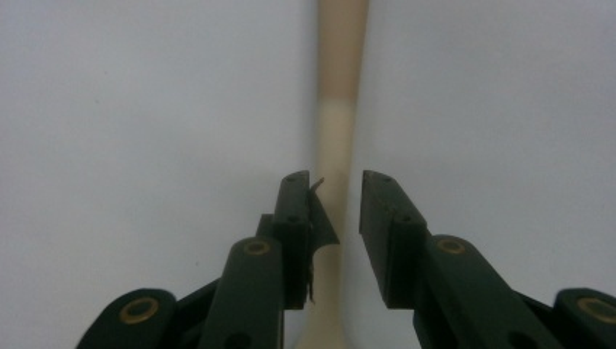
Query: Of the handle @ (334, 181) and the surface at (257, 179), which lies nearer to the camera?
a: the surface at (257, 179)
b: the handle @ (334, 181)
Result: b
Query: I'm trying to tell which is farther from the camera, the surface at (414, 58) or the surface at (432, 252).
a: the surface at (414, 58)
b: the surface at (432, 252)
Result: a
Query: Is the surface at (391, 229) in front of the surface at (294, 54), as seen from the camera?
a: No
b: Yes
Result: b
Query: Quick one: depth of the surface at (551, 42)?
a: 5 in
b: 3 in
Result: a
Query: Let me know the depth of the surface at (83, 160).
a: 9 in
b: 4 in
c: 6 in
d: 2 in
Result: c
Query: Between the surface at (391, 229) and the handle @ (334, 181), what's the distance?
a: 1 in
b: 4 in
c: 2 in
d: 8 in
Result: c
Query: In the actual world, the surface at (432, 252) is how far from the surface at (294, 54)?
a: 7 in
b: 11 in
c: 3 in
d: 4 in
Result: d
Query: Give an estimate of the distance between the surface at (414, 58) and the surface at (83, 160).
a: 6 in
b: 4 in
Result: a
